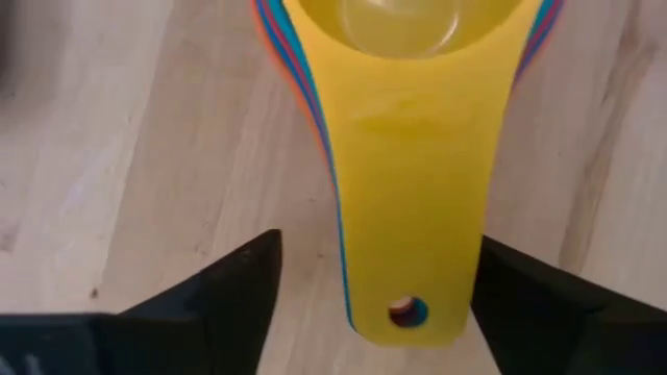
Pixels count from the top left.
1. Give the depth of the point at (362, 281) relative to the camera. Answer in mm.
89 mm
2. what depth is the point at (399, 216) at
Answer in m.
0.080 m
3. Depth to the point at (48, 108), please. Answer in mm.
157 mm
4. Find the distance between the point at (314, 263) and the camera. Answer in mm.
144 mm
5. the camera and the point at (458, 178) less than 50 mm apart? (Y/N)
N
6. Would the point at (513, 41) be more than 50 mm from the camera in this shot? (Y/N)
Y
